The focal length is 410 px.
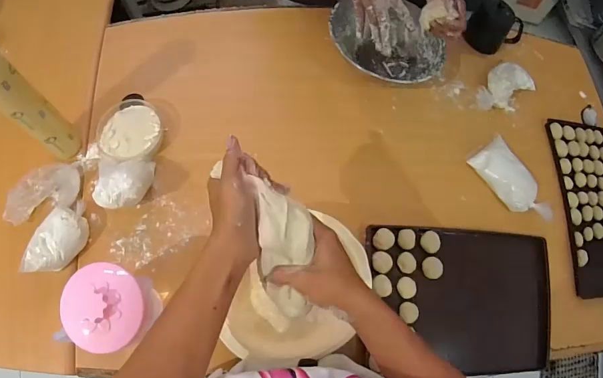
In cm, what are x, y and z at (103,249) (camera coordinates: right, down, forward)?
(-33.0, 9.6, 62.5)

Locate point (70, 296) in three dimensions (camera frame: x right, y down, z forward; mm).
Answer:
(-292, 131, 451)

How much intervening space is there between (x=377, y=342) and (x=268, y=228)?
0.158 meters

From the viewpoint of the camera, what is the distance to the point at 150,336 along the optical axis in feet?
1.121

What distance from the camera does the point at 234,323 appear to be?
0.594m

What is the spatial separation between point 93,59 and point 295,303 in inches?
26.38

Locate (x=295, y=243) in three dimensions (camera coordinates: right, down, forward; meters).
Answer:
(-0.006, 0.054, 0.406)

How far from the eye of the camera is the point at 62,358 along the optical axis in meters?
0.558

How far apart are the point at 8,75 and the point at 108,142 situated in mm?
240

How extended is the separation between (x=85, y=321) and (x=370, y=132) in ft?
1.838

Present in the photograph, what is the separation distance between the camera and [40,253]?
56.6 cm

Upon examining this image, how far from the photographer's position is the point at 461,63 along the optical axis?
2.677ft

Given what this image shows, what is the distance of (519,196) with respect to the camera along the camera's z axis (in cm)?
68.3

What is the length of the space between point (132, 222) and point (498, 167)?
2.155 feet

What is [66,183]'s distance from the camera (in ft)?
2.078

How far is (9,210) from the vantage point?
1.971 feet

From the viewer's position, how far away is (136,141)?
0.668m

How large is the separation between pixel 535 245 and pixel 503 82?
1.060 ft
